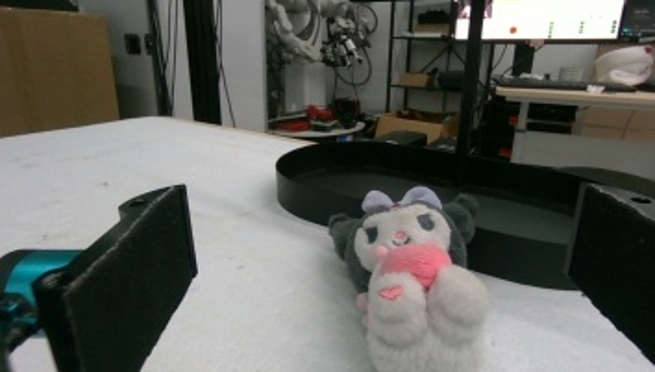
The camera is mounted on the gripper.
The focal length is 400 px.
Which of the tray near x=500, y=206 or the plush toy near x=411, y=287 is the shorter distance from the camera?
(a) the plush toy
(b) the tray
(a)
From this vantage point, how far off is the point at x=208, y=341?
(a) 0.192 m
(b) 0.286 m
(a)
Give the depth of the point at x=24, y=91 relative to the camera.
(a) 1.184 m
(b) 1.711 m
(b)
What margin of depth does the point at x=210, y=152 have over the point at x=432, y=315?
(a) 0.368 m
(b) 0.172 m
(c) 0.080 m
(a)
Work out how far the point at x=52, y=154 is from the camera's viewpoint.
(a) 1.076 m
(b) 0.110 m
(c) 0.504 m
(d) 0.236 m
(c)
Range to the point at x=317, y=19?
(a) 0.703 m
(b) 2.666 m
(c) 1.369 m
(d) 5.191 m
(b)
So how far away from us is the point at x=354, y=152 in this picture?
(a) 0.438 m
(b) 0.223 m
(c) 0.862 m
(a)
